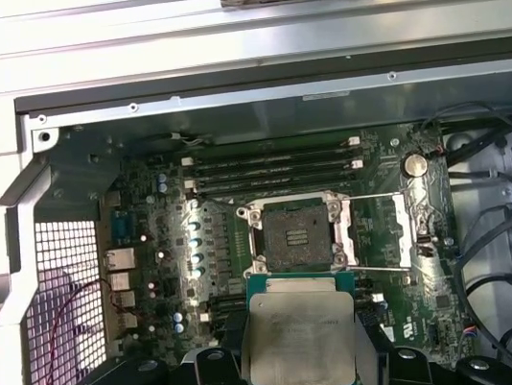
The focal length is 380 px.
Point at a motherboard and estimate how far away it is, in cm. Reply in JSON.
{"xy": [205, 215], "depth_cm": 34.4}
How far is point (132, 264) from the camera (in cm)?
31.4
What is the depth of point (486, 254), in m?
0.35
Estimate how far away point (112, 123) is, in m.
0.25
